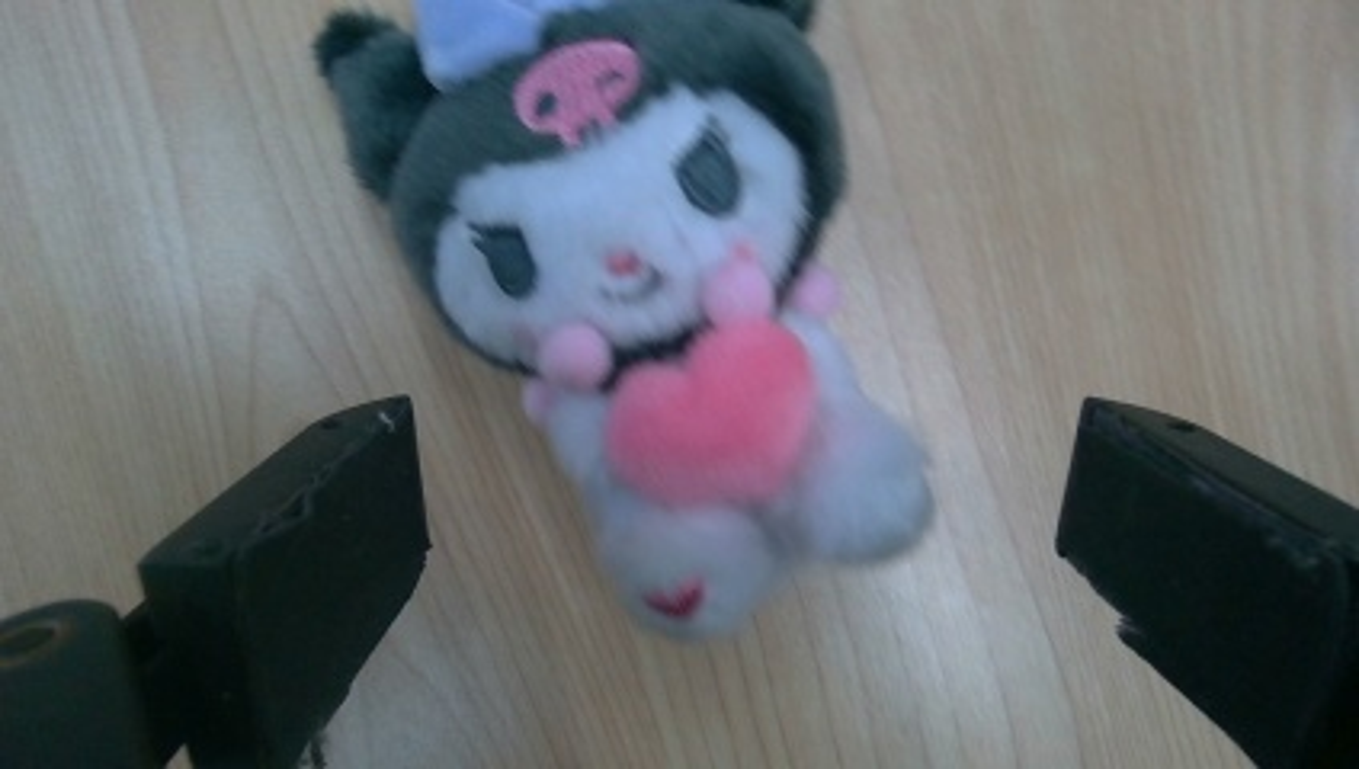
How wide does the hand have to open to take the pink heart at pixel 709,418, in mm? Leave out the unit.

27

The pink heart at pixel 709,418 and the small plush toy at pixel 597,152: distance, in mm? Leave out the unit.

40

How much distance separates the camera from the small plush toy, in mm? Leave out the unit.

98

